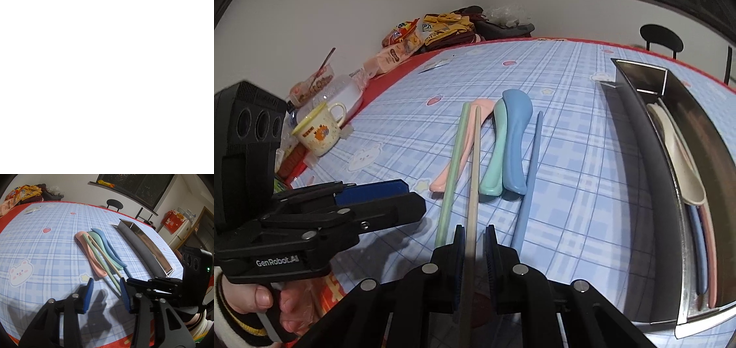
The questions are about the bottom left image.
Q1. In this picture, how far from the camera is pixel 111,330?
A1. Somewhere near 9.6 cm.

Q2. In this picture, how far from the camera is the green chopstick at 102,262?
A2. Somewhere near 15.5 cm.

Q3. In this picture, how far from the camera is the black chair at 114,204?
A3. Somewhere near 96.2 cm.

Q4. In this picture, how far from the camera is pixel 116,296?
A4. Somewhere near 14.1 cm.

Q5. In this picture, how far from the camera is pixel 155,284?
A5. Somewhere near 13.7 cm.

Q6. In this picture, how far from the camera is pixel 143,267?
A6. Somewhere near 22.6 cm.

